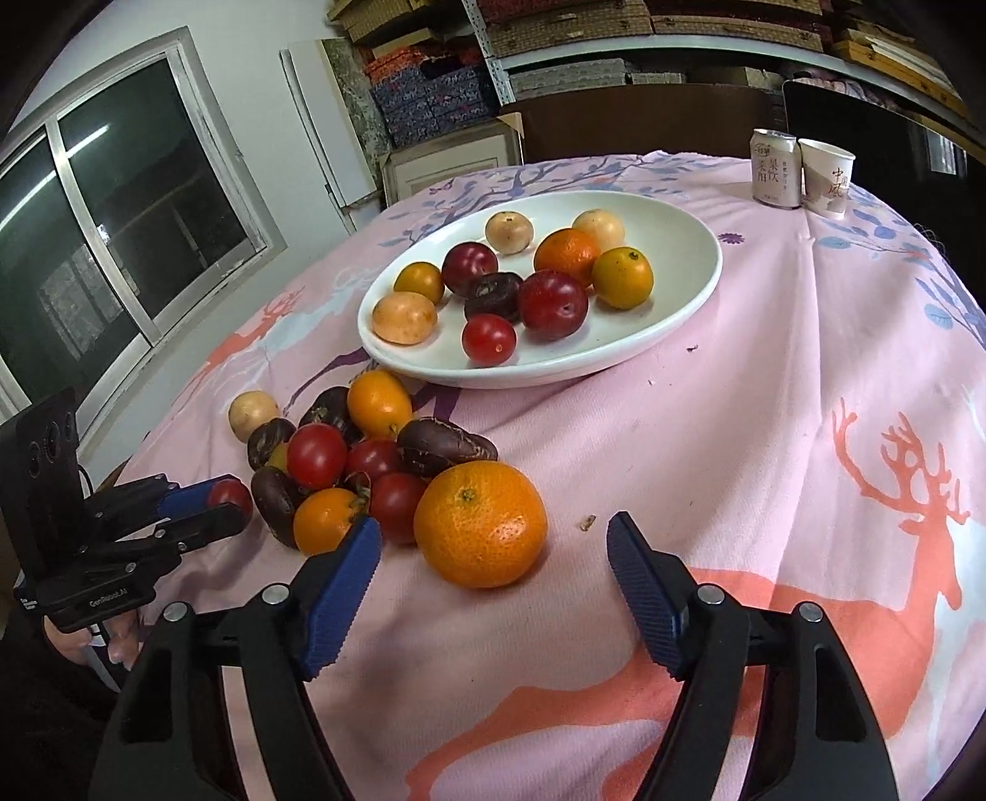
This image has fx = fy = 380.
Operator: I want a half-size crop that includes the part of the white plate at [683, 251]. Which half do I discard, right or left?
Robot: Left.
Operator: In a selfie-style mirrored version of this photo, is the white plate at [683, 251] on the left side?
Robot: Yes.
